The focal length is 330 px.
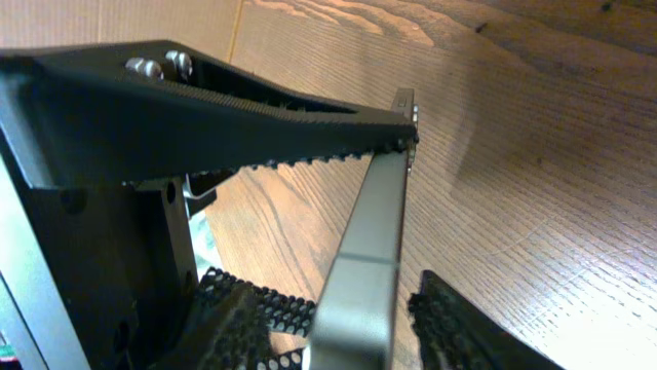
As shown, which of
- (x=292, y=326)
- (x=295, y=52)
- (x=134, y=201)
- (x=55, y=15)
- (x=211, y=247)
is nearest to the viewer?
(x=134, y=201)

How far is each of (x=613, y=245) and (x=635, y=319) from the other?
0.029 m

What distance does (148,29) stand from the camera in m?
0.555

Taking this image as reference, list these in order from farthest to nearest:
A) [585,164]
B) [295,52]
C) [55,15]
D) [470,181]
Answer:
1. [55,15]
2. [295,52]
3. [470,181]
4. [585,164]

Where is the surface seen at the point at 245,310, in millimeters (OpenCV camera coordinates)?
(-21, 34, 89)

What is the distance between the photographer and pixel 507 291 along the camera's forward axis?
0.577 ft

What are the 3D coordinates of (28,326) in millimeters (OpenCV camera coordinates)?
(-56, 27, 62)

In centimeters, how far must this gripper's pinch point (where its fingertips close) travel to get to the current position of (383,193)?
4.4

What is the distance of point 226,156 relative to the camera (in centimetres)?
6.3

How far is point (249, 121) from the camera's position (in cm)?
6.2

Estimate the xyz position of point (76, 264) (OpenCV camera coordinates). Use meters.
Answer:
(-0.051, 0.017, 0.068)

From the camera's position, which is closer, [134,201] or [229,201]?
[134,201]

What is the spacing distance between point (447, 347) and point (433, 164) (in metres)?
0.173

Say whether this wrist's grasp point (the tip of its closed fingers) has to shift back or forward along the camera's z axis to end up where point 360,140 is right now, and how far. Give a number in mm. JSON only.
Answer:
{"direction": "back", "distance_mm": 20}

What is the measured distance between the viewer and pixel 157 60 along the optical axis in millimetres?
79

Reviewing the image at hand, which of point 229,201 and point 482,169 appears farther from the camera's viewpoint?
point 229,201

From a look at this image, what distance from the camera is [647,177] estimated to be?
13.2 cm

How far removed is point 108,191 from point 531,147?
0.605 feet

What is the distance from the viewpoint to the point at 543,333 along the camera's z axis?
160 mm

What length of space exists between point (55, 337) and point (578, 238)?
0.189 meters

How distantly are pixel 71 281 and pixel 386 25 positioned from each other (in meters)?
0.274

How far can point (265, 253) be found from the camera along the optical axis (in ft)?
1.481

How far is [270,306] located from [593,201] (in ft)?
0.484

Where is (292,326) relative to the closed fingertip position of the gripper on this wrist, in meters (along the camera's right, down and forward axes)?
(-0.012, 0.019, 0.030)

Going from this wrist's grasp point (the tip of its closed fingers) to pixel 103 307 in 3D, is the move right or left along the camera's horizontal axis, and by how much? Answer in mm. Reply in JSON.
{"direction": "left", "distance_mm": 52}

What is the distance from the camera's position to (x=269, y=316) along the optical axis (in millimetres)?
129

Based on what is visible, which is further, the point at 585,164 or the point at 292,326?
the point at 585,164
